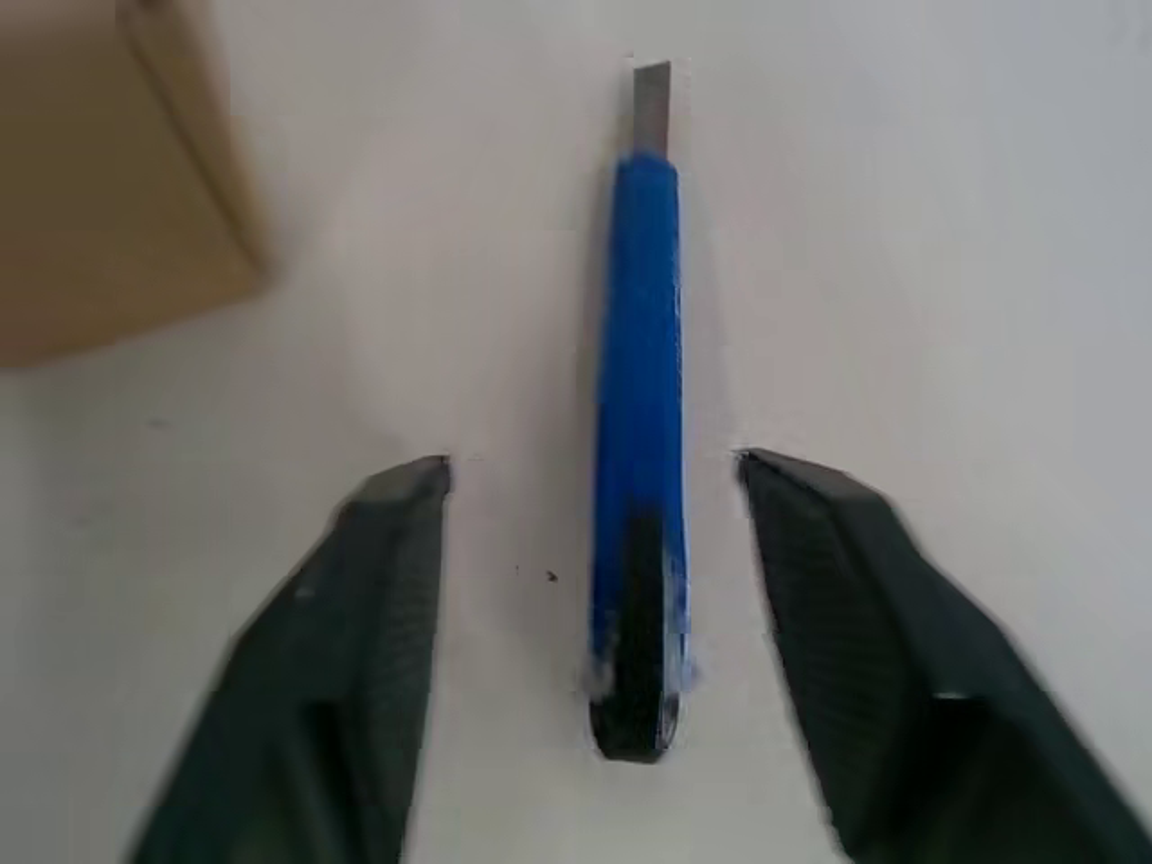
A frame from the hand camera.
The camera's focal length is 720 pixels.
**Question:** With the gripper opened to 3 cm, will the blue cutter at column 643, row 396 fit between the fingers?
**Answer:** Yep.

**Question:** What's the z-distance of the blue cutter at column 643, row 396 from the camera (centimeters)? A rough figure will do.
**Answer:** Around 13 cm.

